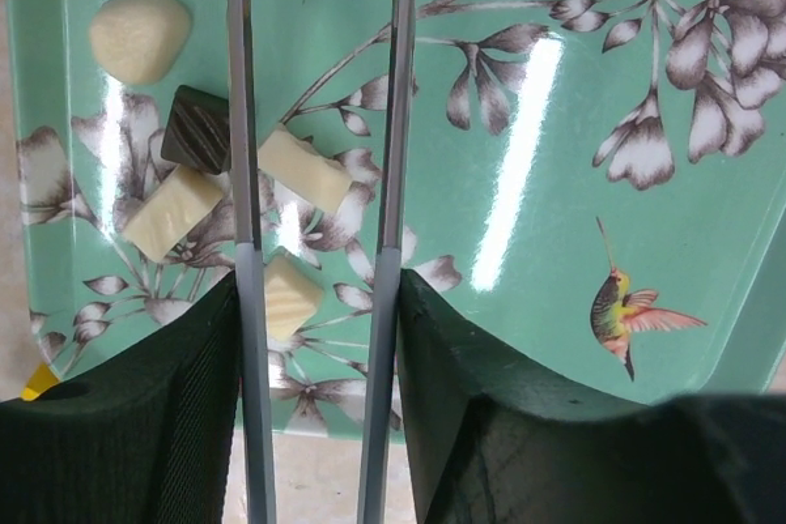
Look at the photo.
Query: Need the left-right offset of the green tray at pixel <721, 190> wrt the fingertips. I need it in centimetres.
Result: 15.8 cm to the right
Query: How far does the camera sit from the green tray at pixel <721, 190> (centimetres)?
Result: 22.1 cm
